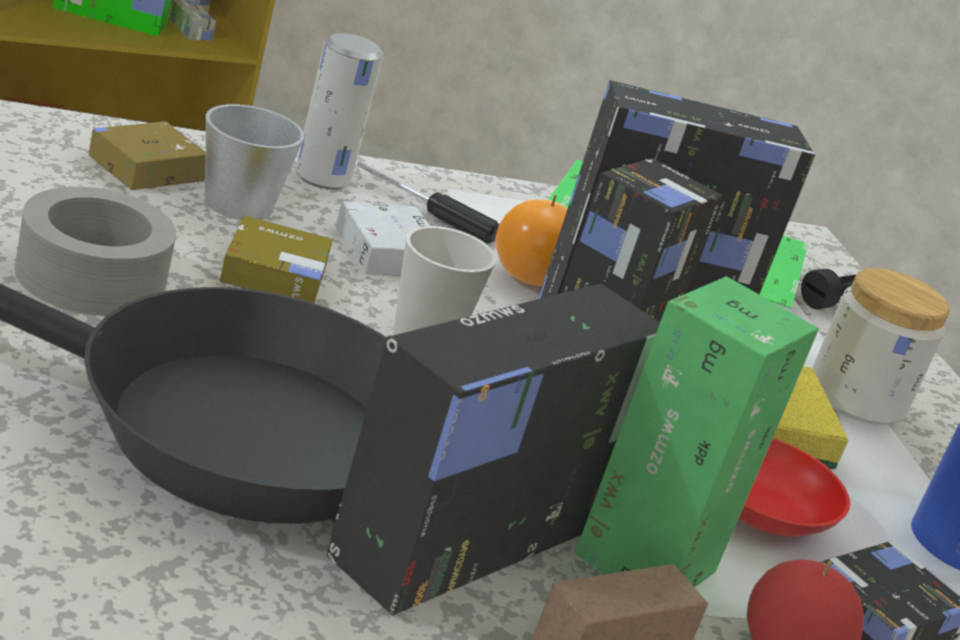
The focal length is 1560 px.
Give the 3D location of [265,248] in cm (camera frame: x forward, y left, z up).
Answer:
(123.8, 17.0, 5.7)

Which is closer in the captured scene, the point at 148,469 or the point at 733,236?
the point at 148,469

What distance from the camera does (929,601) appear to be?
1.043 metres

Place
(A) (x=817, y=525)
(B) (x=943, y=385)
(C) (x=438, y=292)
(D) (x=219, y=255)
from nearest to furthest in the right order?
(A) (x=817, y=525), (C) (x=438, y=292), (D) (x=219, y=255), (B) (x=943, y=385)

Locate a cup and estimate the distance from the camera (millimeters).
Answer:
[246,165], 1293 millimeters

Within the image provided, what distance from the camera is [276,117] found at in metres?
1.351

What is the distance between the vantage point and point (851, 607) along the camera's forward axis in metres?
0.957

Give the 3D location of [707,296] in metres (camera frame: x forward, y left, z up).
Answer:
(0.963, -0.140, 0.014)

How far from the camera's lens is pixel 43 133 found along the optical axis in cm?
137.1

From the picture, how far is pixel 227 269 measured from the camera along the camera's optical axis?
1.218m

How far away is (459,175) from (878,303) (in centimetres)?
45.7

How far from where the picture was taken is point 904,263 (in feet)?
11.880

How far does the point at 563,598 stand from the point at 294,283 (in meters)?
0.416

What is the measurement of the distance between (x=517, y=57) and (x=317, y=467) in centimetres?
282.3

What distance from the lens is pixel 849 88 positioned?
3.516 meters

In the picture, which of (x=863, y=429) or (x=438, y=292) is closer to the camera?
(x=438, y=292)

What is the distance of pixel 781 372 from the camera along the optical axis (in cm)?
95.0

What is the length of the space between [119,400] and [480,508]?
0.880 feet

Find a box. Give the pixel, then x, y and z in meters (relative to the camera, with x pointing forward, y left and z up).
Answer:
[486,442], at (0.899, -0.004, -0.070)
